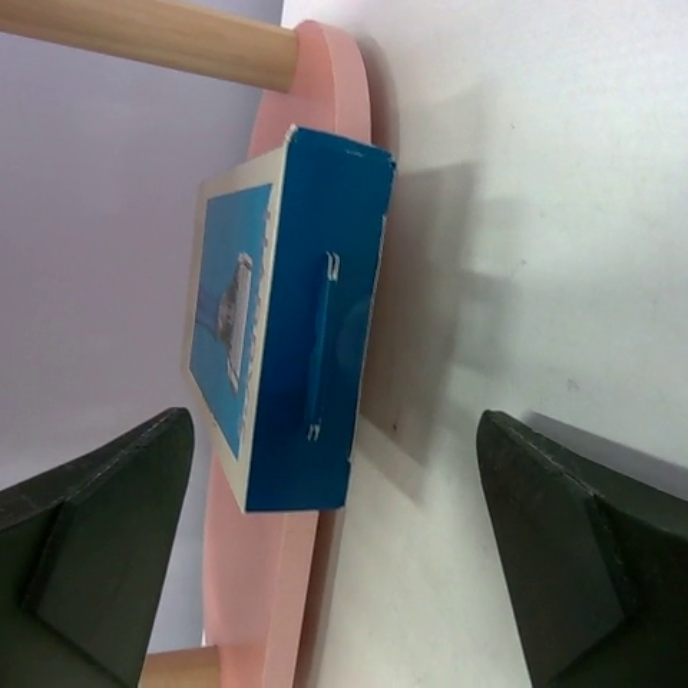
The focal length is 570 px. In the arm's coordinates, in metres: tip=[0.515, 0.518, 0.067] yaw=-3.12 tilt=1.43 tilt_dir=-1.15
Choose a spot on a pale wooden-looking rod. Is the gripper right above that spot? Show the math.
Pale wooden-looking rod: pixel (174, 35)
Spot straight below the gripper: (480, 422)
Offset right in the picture ~ -0.081 m
Offset up in the picture ~ 0.184 m
Picture right, in the arm's axes = (cos(yaw), sin(yaw)) = (cos(-3.12), sin(-3.12)) = (-1.000, -0.022)
Picture up, in the arm's axes = (-sin(yaw), cos(yaw)) = (0.022, -1.000)
Move = offset right * picture right + offset up * picture up = -0.081 * (-1.000, -0.022) + 0.184 * (0.022, -1.000) = (0.085, -0.182) m
New position = tip + move = (0.515, 0.518) + (0.085, -0.182) = (0.600, 0.336) m
Length of the move = sqrt(0.085**2 + (-0.182)**2) = 0.201 m
Lined up (within 0.02 m)? 0.201 >= 0.02, so no
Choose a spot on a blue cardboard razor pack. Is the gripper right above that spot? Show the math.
Blue cardboard razor pack: pixel (288, 228)
Spot straight below the gripper: (480, 422)
Offset right in the picture ~ -0.004 m
Offset up in the picture ~ 0.054 m
Picture right, in the arm's axes = (cos(yaw), sin(yaw)) = (cos(-3.12), sin(-3.12)) = (-1.000, -0.022)
Picture up, in the arm's axes = (-sin(yaw), cos(yaw)) = (0.022, -1.000)
Move = offset right * picture right + offset up * picture up = -0.004 * (-1.000, -0.022) + 0.054 * (0.022, -1.000) = (0.005, -0.054) m
New position = tip + move = (0.515, 0.518) + (0.005, -0.054) = (0.520, 0.464) m
Length of the move = sqrt(0.005**2 + (-0.054)**2) = 0.054 m
Lined up (within 0.02 m)? 0.054 >= 0.02, so no
